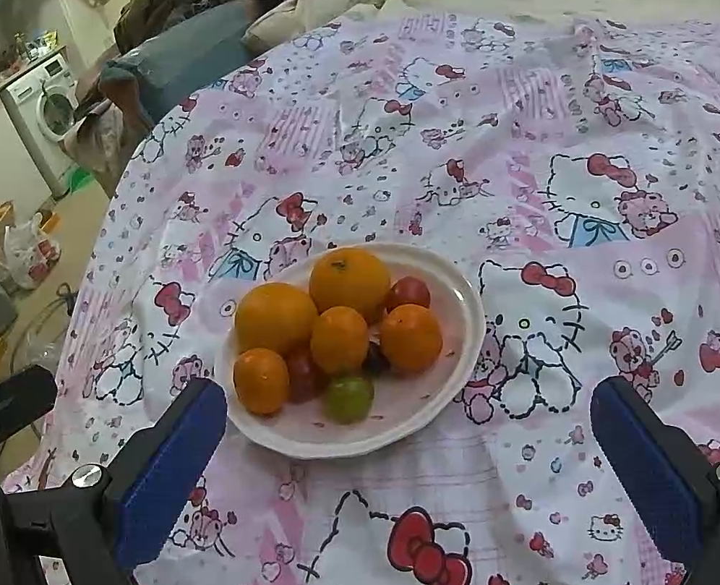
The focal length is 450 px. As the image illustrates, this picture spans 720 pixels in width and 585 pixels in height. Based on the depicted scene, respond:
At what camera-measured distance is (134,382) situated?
1.122ft

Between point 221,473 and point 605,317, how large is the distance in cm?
28.1

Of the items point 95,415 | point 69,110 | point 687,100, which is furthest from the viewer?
point 69,110

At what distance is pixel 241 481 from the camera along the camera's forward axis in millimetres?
273

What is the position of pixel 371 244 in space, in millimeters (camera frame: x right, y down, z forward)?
(10, -41, 379)

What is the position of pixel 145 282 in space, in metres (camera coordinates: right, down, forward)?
(-0.212, -0.006, 0.406)

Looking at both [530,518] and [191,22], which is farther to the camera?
[191,22]

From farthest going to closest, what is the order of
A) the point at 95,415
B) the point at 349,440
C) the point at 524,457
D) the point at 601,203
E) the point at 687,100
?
1. the point at 687,100
2. the point at 601,203
3. the point at 95,415
4. the point at 349,440
5. the point at 524,457

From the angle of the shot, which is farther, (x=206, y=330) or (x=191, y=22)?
(x=191, y=22)

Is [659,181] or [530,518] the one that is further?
[659,181]

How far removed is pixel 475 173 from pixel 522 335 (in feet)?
0.692

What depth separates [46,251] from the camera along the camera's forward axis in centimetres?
165.5

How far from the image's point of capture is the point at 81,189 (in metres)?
2.258

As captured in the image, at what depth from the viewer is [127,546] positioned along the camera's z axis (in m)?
0.067

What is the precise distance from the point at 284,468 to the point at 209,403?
18.5 centimetres

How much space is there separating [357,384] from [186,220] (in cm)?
30.7

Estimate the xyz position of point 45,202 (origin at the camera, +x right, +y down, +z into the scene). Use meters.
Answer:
(-1.921, -0.483, 2.171)

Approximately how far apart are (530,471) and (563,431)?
31mm

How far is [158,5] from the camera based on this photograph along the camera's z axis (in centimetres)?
76.5

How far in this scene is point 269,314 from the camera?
1.020ft

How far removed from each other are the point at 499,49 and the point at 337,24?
324 millimetres

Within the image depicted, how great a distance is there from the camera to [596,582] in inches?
6.16

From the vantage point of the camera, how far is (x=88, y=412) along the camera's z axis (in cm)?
31.8
